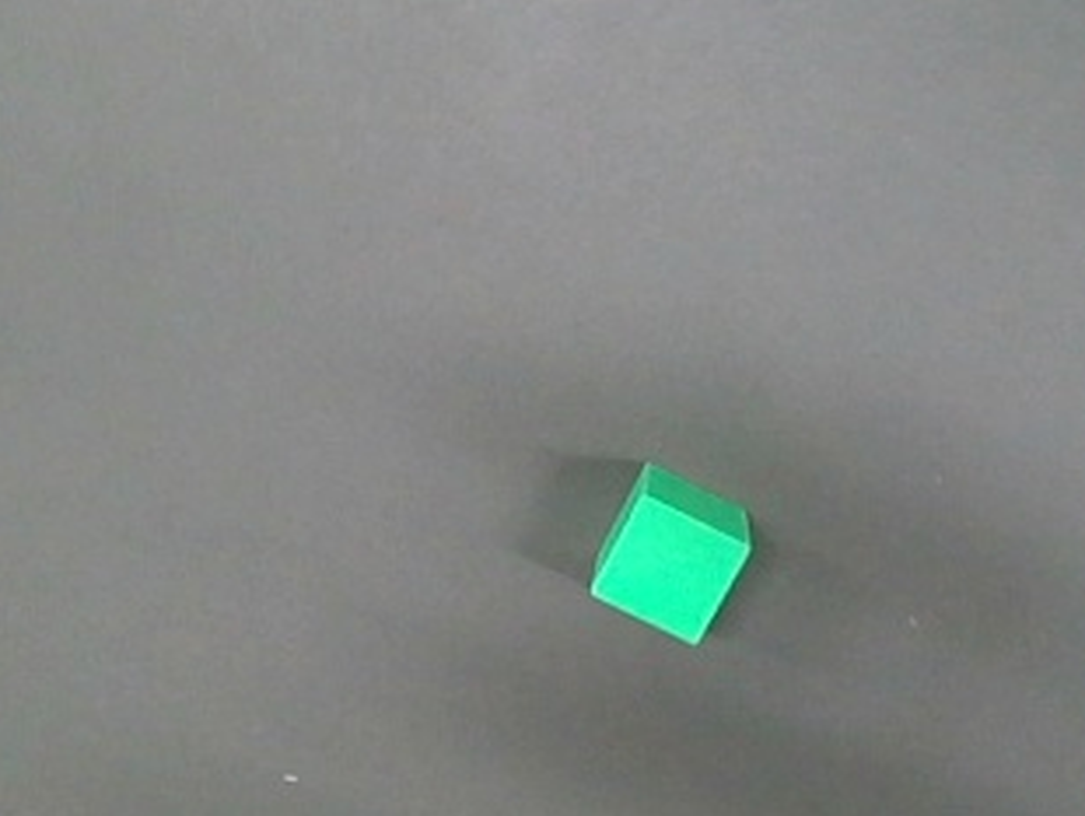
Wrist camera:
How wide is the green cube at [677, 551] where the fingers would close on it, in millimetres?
about 38 mm
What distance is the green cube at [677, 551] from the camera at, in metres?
about 0.395 m
